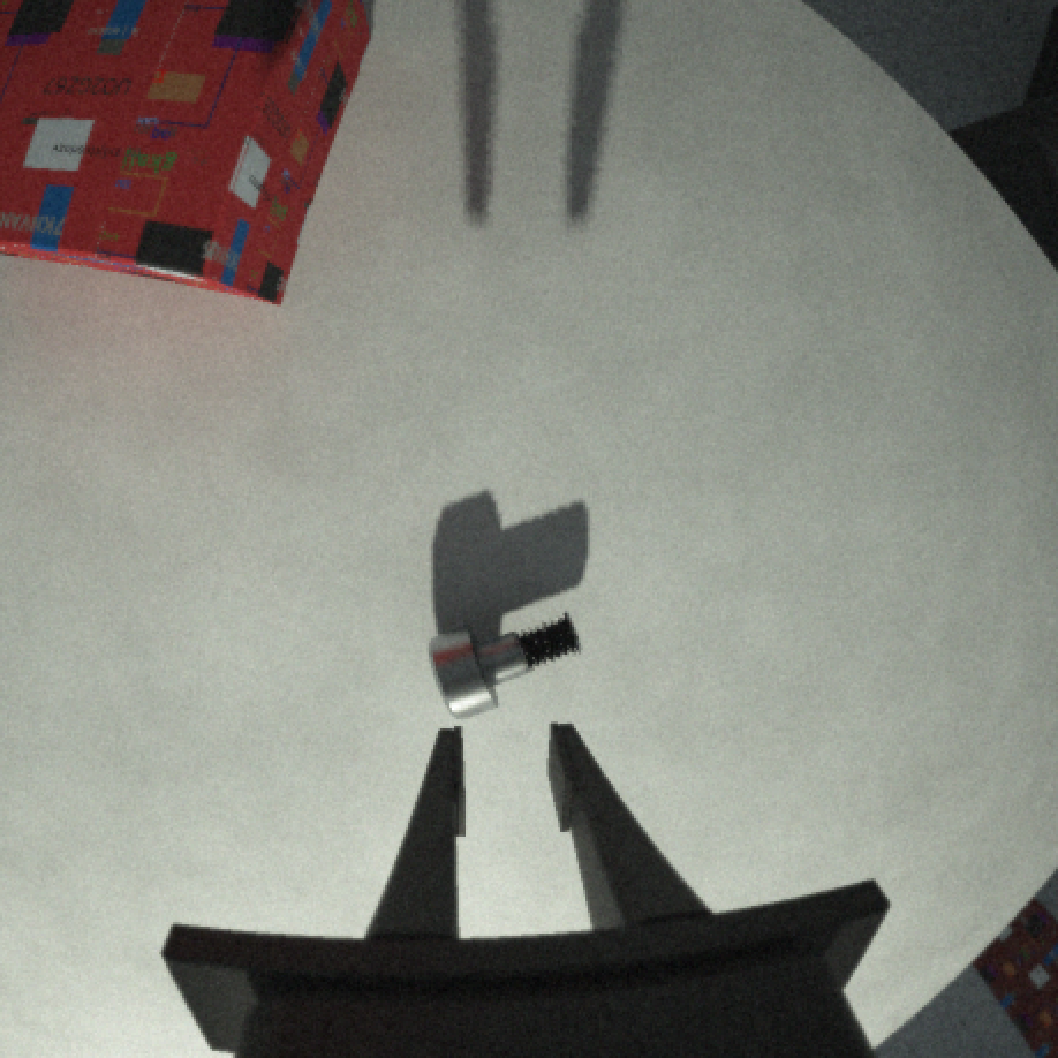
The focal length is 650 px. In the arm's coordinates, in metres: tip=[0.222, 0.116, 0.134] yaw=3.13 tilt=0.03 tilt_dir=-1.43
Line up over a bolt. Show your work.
Bolt: at (492, 662)
Where the gripper would land: (492, 661)
Error right in the picture ≈ 0.000 m
Error up in the picture ≈ 0.000 m
Picture right, in the arm's axes = (cos(yaw), sin(yaw)) = (cos(3.13), sin(3.13)) = (-1.000, 0.012)
Picture up, in the arm's axes = (-sin(yaw), cos(yaw)) = (-0.012, -1.000)
Move = error right × picture right + error up × picture up = 0.000 × (-1.000, 0.012) + 0.000 × (-0.012, -1.000) = (0.000, 0.000) m
New position = tip + move = (0.222, 0.116) + (0.000, 0.000) = (0.222, 0.116) m
Length of the move = √(0.000² + 0.000²) = 0.000 m
Already lined up (within 0.02 m)? 0.000 < 0.02, so yes
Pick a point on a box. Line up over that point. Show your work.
Box: at (139, 100)
Where the gripper would land: (492, 661)
Error right in the picture ≈ -0.064 m
Error up in the picture ≈ 0.126 m
Picture right, in the arm's axes = (cos(yaw), sin(yaw)) = (cos(3.13), sin(3.13)) = (-1.000, 0.012)
Picture up, in the arm's axes = (-sin(yaw), cos(yaw)) = (-0.012, -1.000)
Move = error right × picture right + error up × picture up = -0.064 × (-1.000, 0.012) + 0.126 × (-0.012, -1.000) = (0.062, -0.127) m
New position = tip + move = (0.222, 0.116) + (0.062, -0.127) = (0.284, -0.011) m
Length of the move = √(0.062² + (-0.127)²) = 0.141 m
Already lined up (within 0.02 m)? 0.141 ≥ 0.02, so no
